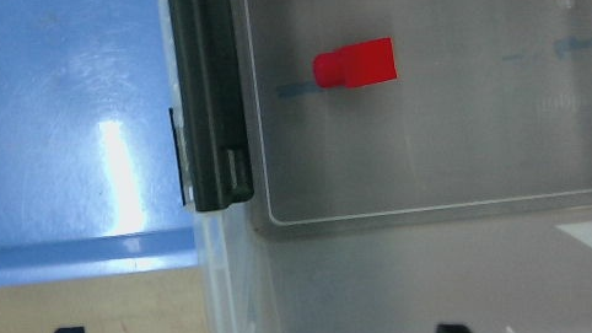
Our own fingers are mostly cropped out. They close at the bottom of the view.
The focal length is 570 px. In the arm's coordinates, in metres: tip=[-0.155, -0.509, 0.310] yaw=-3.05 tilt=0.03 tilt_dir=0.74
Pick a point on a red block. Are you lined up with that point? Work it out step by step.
Red block: pixel (366, 63)
Spot straight below the gripper: (251, 198)
Gap right in the image: about 0.088 m
Gap up in the image: about 0.070 m
Image right, in the arm's axes = (cos(yaw), sin(yaw)) = (cos(-3.05), sin(-3.05)) = (-0.996, -0.091)
Image up, in the arm's axes = (-sin(yaw), cos(yaw)) = (0.091, -0.996)
Move = gap right * image right + gap up * image up = 0.088 * (-0.996, -0.091) + 0.070 * (0.091, -0.996) = (-0.081, -0.078) m
Goal = tip + move = (-0.155, -0.509) + (-0.081, -0.078) = (-0.236, -0.587) m
Distance to move = sqrt((-0.081)^2 + (-0.078)^2) = 0.112 m
Lined up (within 0.02 m)? 0.112 >= 0.02, so no
